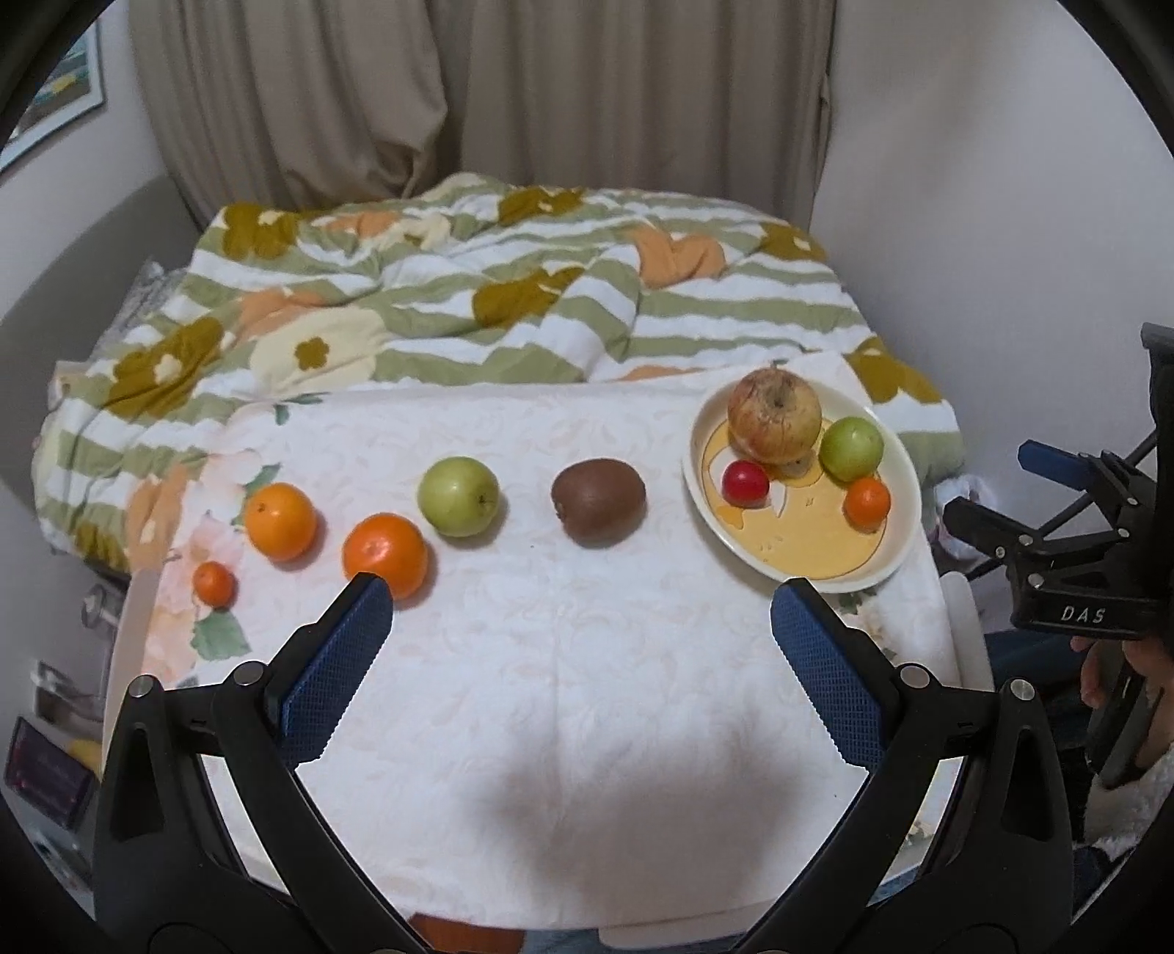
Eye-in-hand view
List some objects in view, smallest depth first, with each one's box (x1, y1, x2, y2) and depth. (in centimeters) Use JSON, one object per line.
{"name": "orange fruit", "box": [192, 561, 236, 609], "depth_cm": 24.3}
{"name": "orange fruit", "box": [342, 513, 429, 600], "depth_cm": 25.4}
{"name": "orange fruit", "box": [244, 483, 318, 562], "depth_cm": 26.2}
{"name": "green apple", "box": [418, 456, 500, 537], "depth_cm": 27.6}
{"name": "orange fruit", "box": [843, 476, 892, 533], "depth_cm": 28.1}
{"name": "brown kiwi", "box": [551, 459, 646, 545], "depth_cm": 28.4}
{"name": "brown onion", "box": [728, 367, 823, 465], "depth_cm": 29.6}
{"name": "green apple", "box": [819, 417, 884, 484], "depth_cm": 30.0}
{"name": "small red tomato", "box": [721, 460, 770, 509], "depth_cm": 30.1}
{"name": "striped floral blanket", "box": [34, 173, 962, 570], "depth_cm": 79.0}

